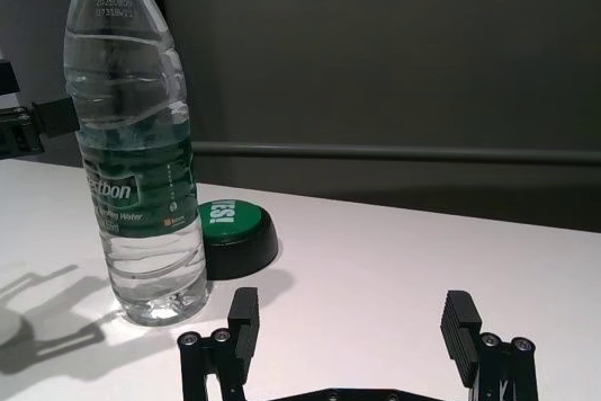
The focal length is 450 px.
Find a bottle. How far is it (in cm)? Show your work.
Position in the image: (137, 163)
Edge pixels: (82, 157), (191, 134)
Size in the image = sqrt((191 - 82)^2 + (157 - 134)^2) = 111 px
True size ≈ 6.1 cm
Depth = focal length * true size / size in the image = 450 * 6.1 / 111 = 24.7 cm
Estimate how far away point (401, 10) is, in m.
0.779
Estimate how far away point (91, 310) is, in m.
0.313
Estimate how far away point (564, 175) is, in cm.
89.8
